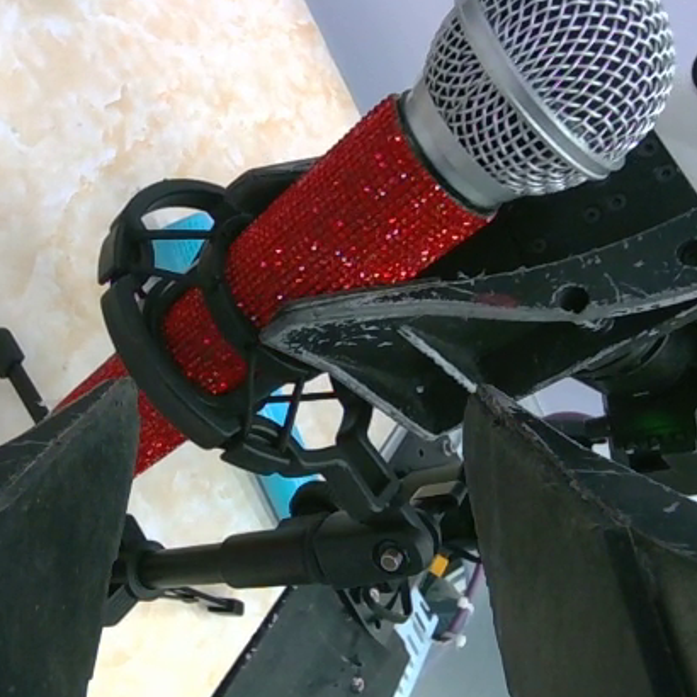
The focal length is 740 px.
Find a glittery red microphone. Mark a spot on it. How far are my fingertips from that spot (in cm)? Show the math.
Where the fingertips would meet: pixel (294, 403), depth ≈ 14.9 cm
Glittery red microphone: pixel (524, 116), depth ≈ 14.9 cm
Forward = object depth - fingertip depth = 14.9 - 14.9 = 0.0 cm
Right of the fingertips ≈ 4.7 cm
Down from the fingertips ≈ -5.8 cm
Straight-line distance = √(forward² + right² + down²) = √(0.0² + 4.7² + (-5.8)²) = 7.5 cm
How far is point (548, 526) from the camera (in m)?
0.097
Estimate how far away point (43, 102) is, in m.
0.404
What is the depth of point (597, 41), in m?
0.146
